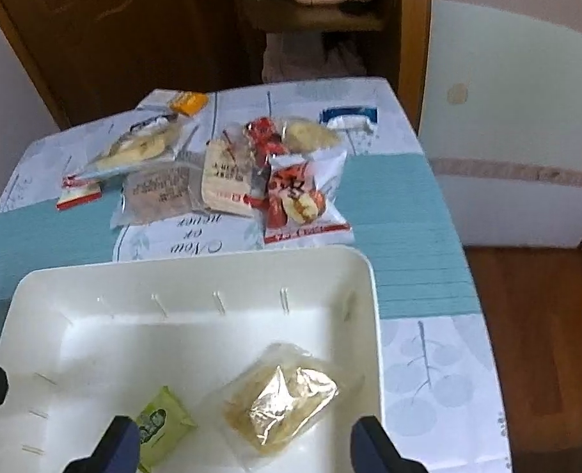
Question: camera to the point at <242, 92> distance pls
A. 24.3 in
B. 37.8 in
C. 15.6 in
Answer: A

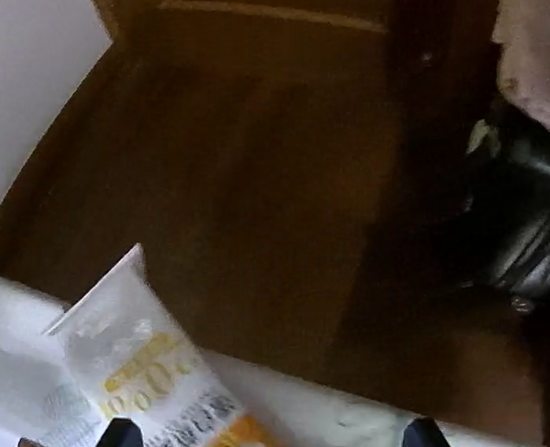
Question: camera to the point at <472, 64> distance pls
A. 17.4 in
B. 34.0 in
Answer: B

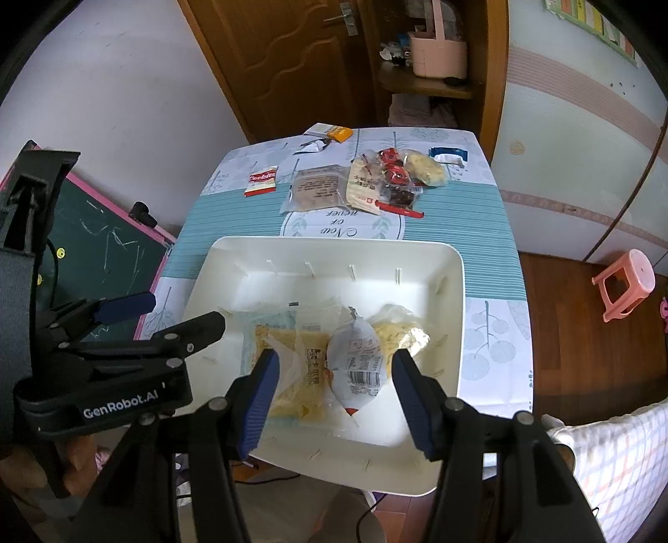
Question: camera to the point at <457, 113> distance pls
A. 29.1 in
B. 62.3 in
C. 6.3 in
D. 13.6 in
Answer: A

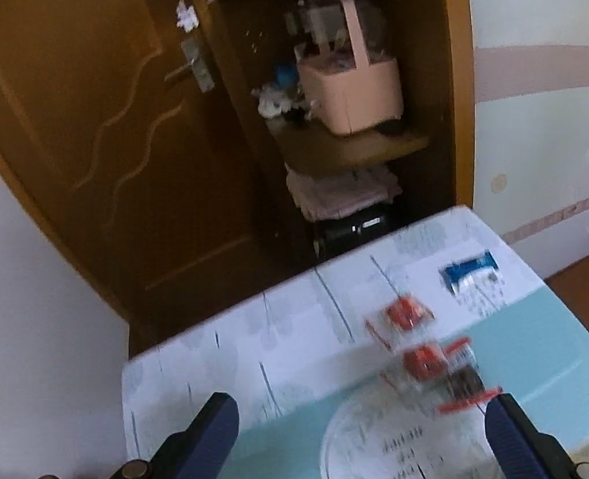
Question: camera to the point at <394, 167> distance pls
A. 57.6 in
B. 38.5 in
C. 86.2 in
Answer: B

